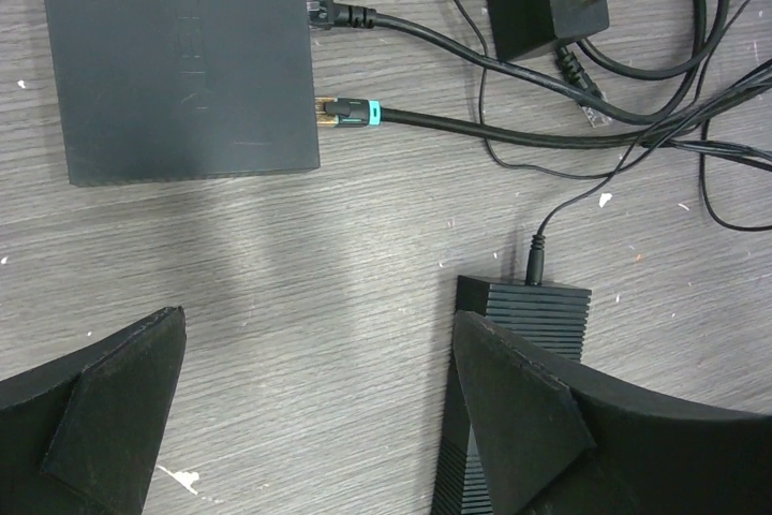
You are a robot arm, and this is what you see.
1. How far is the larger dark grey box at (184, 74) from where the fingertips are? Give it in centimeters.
Distance is 11.1 cm.
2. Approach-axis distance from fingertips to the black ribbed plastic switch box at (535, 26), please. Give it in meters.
It's 0.146 m.
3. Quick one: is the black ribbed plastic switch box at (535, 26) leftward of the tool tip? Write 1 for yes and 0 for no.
0
